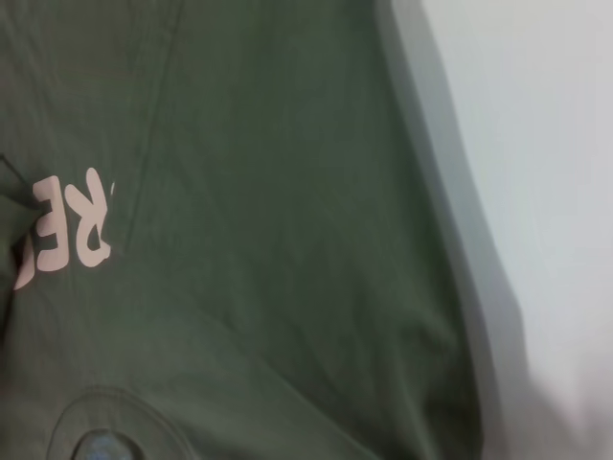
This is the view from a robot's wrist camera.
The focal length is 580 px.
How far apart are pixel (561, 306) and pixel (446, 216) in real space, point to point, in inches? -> ~1.8 inches
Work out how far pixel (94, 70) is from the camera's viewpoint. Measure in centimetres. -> About 30.6 centimetres from the camera.
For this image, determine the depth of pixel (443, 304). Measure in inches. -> Its depth is about 7.7 inches.
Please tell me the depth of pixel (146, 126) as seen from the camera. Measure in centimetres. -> That's 28.4 centimetres.
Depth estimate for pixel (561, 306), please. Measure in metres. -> It's roughly 0.177 metres from the lens.
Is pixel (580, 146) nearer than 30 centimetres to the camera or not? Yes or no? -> Yes
